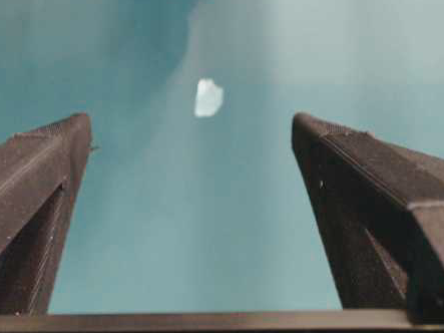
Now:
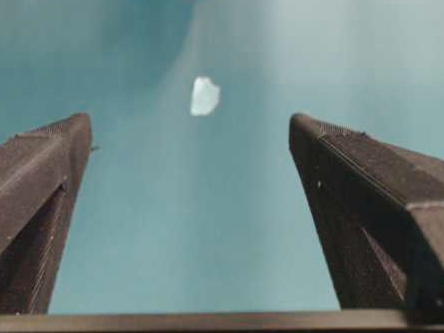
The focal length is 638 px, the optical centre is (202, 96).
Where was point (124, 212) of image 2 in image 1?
[130, 213]
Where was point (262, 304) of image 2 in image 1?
[268, 302]
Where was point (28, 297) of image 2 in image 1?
on the gripper
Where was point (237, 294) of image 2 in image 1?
[242, 293]
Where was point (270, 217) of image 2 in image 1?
[274, 216]
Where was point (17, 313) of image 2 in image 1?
on the gripper
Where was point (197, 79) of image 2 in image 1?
[201, 81]
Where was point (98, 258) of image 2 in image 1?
[105, 259]
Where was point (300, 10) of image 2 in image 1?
[300, 11]
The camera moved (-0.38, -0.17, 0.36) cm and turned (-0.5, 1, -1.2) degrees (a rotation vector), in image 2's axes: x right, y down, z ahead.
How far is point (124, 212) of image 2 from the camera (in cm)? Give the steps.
Same point in image 1: (130, 213)
Lens distortion: small
Without the rotation = (130, 213) rotated by (0.5, -1, 1.2) degrees = (116, 206)
Shift in x = 116 - 124 = -8 px, too small to triangulate
Estimated depth: about 27.0 cm
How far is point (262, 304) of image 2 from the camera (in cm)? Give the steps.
Same point in image 1: (268, 302)
Lens distortion: small
Without the rotation = (268, 302) rotated by (0.5, -1, 1.2) degrees = (252, 297)
Shift in x = 252 - 262 = -10 px
Pixels from centre = 252 - 202 = 50 px
Depth = (focal length * move right - pixels from centre * move ahead) / shift = (638 * (-0.38) - 50 * 0.36) / (-10) = (-242.44 - 18) / (-10) = -260.44 / (-10) = 26.0 cm
